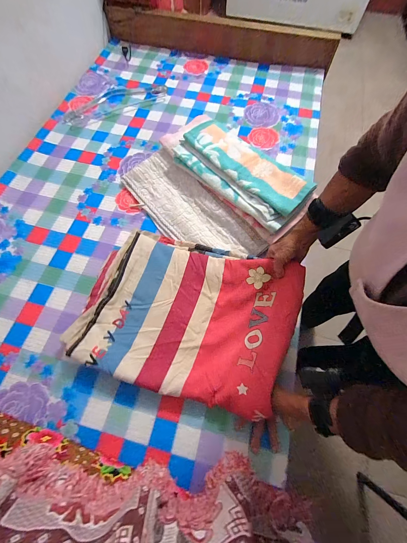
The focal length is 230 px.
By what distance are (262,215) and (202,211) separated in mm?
191

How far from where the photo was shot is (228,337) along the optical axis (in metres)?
0.549

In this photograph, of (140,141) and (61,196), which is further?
(140,141)

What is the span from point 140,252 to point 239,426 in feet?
1.561

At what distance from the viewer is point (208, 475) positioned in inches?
15.78

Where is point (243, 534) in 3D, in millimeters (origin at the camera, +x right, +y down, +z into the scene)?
(47, 311, 277)

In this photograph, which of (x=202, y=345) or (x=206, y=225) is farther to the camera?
(x=206, y=225)

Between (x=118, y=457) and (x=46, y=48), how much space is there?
1.477m

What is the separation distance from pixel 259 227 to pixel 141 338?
41.8cm

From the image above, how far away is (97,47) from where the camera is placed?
1092 millimetres

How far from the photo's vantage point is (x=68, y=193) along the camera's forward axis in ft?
2.461

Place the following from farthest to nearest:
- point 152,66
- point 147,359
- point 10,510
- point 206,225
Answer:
point 152,66
point 206,225
point 147,359
point 10,510

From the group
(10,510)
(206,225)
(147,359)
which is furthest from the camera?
(206,225)

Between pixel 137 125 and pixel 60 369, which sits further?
pixel 137 125

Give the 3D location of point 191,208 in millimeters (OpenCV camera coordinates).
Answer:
(-36, -195, 721)

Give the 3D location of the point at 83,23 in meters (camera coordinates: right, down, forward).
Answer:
(-0.494, -1.021, 0.965)

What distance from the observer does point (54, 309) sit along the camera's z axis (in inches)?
23.89

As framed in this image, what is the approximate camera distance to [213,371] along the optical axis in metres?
0.518

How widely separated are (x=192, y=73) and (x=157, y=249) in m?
0.883

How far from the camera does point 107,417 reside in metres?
0.513

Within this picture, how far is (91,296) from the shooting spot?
2.005 feet

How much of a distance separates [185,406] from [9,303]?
521 millimetres

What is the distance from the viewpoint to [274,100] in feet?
3.112
